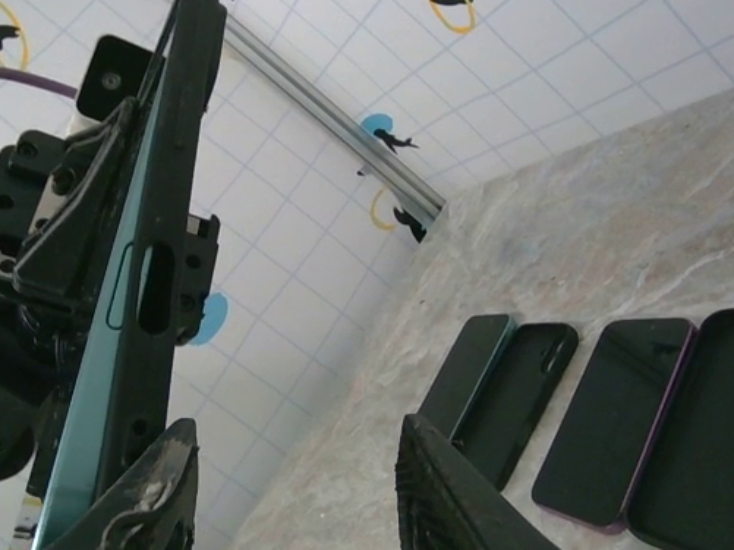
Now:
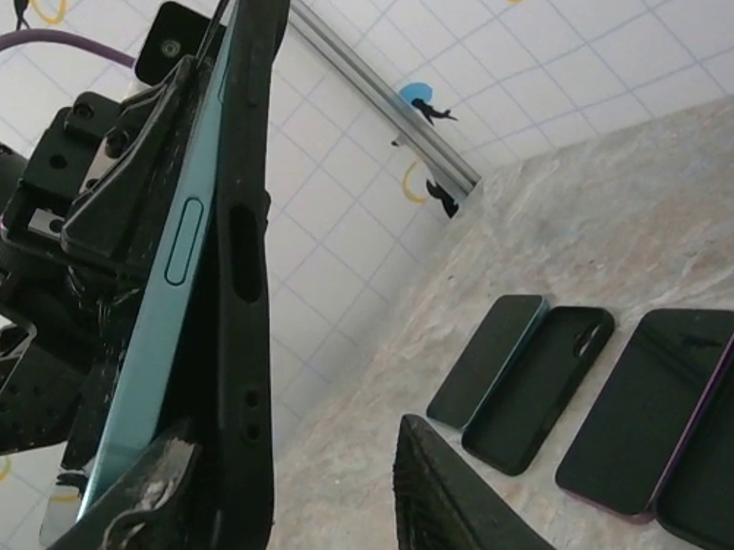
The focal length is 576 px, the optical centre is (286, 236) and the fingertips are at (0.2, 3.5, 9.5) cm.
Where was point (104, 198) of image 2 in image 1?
[55, 238]
